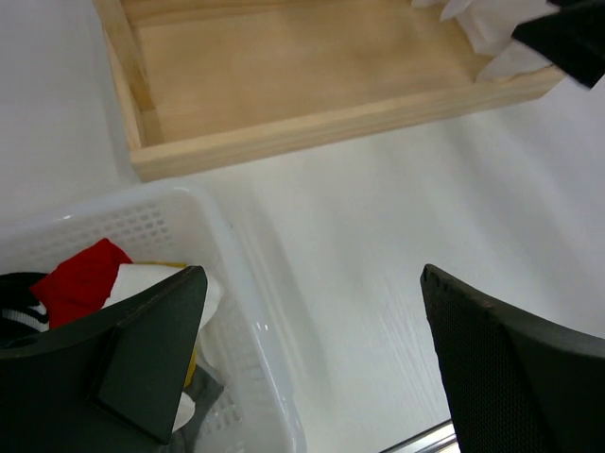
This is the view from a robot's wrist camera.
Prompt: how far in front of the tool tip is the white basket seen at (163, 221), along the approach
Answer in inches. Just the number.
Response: 5.6

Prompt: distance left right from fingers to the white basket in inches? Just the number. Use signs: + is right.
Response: -5.4

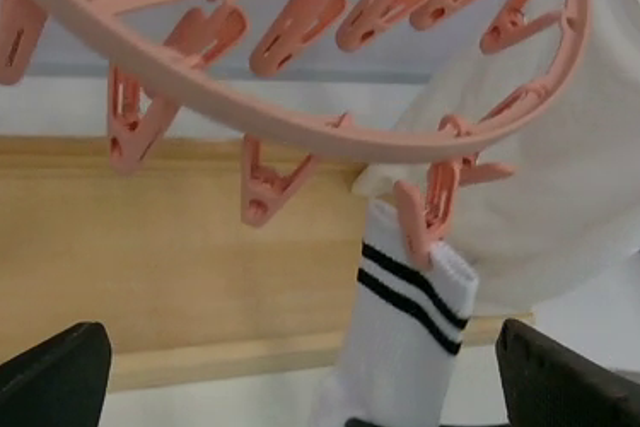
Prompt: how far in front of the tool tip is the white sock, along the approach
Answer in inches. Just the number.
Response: 4.2

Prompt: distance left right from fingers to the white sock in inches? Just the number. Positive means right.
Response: +2.1

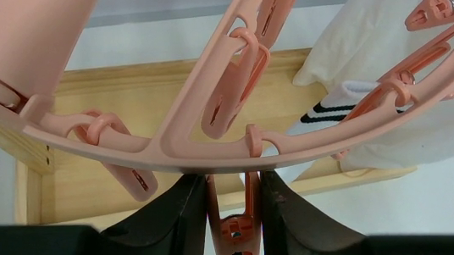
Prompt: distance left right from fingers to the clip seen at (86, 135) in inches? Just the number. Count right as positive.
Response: -1.9

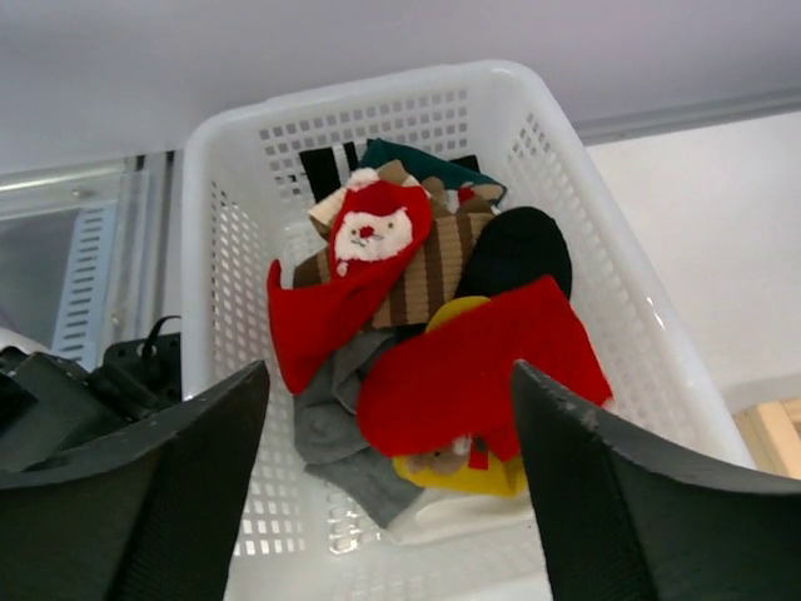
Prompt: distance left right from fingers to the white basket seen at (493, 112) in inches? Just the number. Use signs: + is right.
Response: +3.1

